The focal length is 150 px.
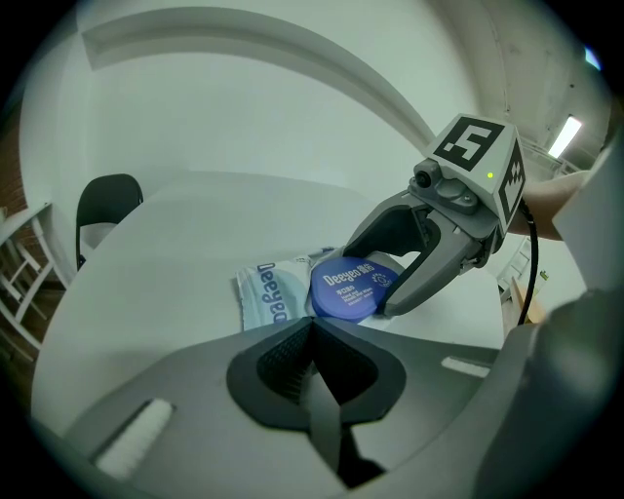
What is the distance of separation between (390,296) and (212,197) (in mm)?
397

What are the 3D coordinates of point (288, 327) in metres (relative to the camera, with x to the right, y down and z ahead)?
(-0.015, 0.054, 0.088)

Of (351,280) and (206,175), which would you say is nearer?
(351,280)

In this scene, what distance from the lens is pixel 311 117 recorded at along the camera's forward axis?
0.611 m

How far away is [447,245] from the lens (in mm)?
91

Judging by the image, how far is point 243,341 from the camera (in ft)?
0.213

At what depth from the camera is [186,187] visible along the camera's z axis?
1.085 ft

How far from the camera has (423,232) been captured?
0.509 feet

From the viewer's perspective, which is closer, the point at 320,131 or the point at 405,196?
the point at 405,196

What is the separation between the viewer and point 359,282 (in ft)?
0.430

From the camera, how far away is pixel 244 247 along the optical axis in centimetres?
18.9

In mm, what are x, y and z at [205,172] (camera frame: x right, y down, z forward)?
(-456, -315, 514)

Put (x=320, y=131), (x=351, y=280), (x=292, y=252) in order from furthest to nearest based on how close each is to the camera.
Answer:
(x=320, y=131), (x=292, y=252), (x=351, y=280)

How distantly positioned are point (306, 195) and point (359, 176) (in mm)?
651

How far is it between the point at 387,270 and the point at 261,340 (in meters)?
0.137

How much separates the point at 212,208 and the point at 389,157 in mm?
1228

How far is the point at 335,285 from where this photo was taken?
0.125 metres
